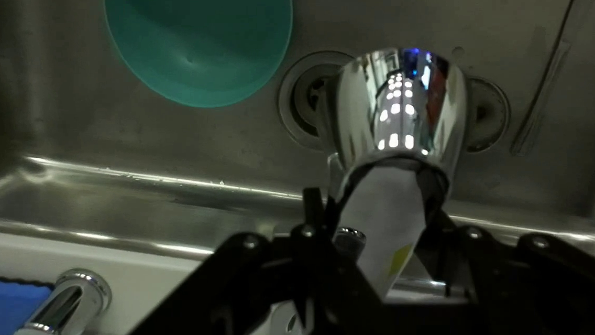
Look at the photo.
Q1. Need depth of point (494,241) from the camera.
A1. 12.4 cm.

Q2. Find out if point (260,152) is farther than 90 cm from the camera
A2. Nope.

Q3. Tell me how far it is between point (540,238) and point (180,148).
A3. 41.7 cm.

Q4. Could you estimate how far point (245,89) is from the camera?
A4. 38.6 cm.

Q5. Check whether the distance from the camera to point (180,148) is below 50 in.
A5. Yep.

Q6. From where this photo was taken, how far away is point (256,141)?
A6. 46.5 cm.

